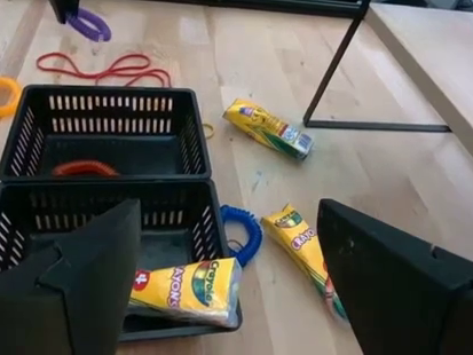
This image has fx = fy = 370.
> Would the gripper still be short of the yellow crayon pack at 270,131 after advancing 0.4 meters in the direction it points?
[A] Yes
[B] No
[B] No
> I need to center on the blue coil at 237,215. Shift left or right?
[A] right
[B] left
[A] right
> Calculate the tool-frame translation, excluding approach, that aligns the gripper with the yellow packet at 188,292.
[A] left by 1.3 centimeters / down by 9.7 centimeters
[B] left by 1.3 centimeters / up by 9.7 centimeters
[A] left by 1.3 centimeters / down by 9.7 centimeters
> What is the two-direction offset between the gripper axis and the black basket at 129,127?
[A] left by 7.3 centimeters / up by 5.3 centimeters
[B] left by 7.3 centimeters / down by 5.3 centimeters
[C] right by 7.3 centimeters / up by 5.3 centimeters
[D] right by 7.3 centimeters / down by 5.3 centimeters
[B] left by 7.3 centimeters / down by 5.3 centimeters
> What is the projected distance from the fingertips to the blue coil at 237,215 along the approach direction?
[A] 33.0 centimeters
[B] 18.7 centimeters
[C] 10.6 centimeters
[B] 18.7 centimeters
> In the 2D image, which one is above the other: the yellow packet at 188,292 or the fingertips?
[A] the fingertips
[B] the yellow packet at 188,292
[A] the fingertips
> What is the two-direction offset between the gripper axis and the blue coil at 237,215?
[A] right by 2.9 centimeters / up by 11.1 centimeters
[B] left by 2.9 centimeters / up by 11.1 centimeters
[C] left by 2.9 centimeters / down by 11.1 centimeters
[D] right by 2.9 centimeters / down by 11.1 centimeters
[D] right by 2.9 centimeters / down by 11.1 centimeters
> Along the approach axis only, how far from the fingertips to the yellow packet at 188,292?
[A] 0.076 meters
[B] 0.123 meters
[A] 0.076 meters
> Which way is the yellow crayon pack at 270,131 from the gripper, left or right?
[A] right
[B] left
[A] right
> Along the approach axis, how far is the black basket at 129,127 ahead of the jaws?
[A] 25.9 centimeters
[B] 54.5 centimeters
[A] 25.9 centimeters
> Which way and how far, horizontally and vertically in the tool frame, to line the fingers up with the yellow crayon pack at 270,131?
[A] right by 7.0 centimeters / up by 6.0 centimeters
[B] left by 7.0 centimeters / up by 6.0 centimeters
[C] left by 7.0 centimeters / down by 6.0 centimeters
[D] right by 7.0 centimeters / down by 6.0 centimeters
[D] right by 7.0 centimeters / down by 6.0 centimeters
